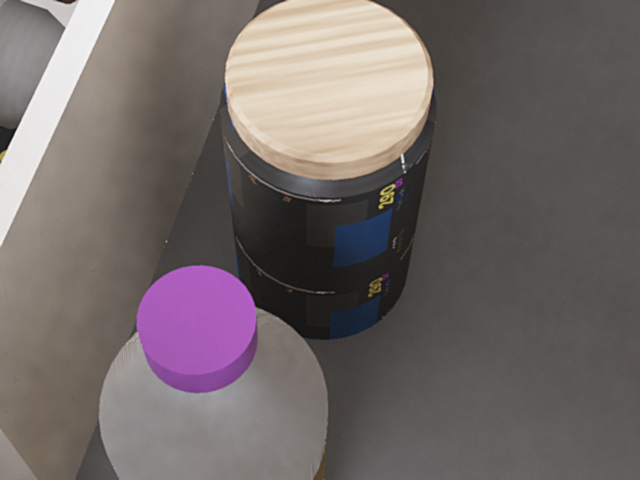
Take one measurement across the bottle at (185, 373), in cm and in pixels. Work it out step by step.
True size: about 6.4 cm
Opposite edges: (108, 373), (322, 373)
Size in the image = 322 - 108 = 214 px
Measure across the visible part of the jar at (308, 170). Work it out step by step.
True size: about 7.3 cm
Opposite edges: (227, 170), (426, 170)
Size in the image = 426 - 227 = 199 px
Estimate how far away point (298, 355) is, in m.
0.33
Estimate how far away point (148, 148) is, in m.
0.46
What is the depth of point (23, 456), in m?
0.40
